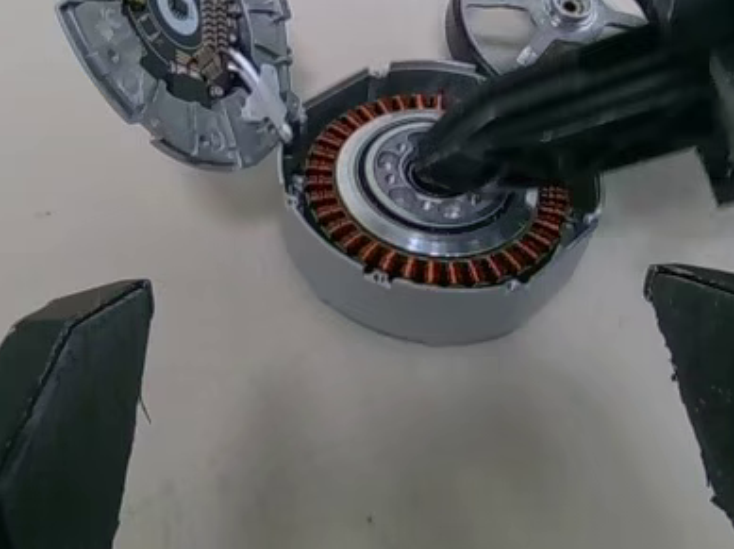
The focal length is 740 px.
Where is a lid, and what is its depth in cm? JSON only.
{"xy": [172, 10], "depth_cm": 18.9}
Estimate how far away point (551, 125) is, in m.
0.174
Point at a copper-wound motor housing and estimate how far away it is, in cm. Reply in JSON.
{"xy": [419, 265], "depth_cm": 19.2}
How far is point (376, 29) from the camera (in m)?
0.282
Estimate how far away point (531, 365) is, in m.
0.198
